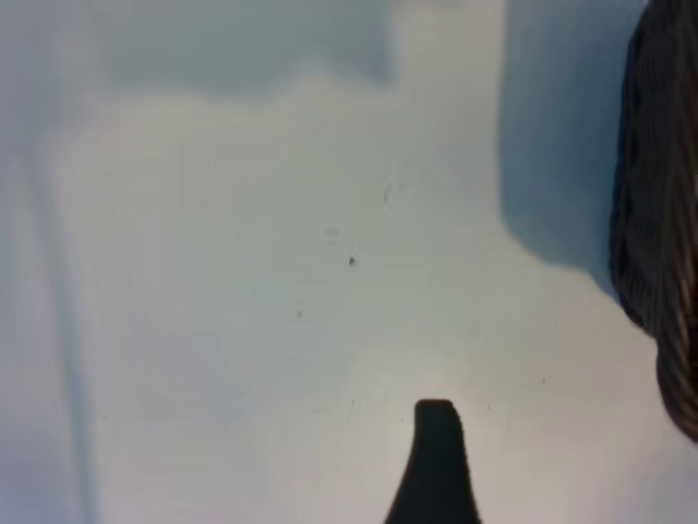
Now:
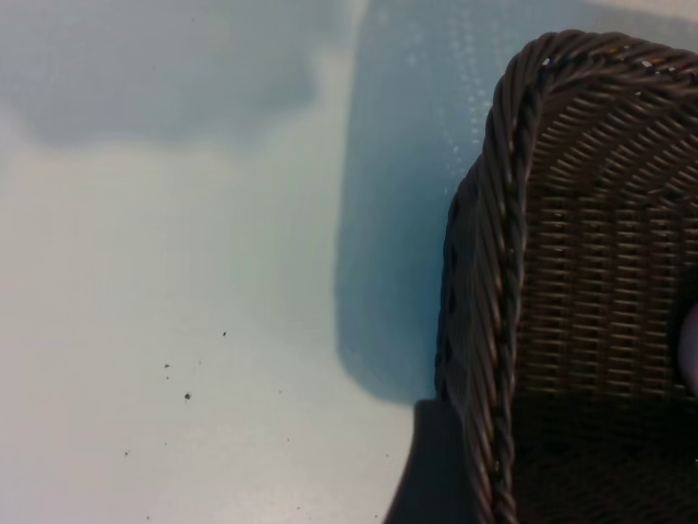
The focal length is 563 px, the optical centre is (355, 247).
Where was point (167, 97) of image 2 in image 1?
out of view
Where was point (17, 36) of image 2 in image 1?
out of view
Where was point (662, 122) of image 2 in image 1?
out of view
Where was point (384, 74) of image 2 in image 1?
out of view
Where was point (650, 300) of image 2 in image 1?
out of view
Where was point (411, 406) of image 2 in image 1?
[584, 271]
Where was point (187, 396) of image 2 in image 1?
[351, 261]
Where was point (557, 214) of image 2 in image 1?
out of view
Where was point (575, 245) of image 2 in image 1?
out of view
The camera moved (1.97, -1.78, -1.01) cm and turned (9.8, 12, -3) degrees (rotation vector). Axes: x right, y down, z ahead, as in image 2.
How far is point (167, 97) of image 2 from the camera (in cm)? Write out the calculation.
Same point in image 1: out of view, so can't triangulate
Depth by eye ≈ 25.0 cm
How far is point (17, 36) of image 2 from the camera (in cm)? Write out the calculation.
Same point in image 1: out of view, so can't triangulate
Depth by eye ≈ 23.5 cm
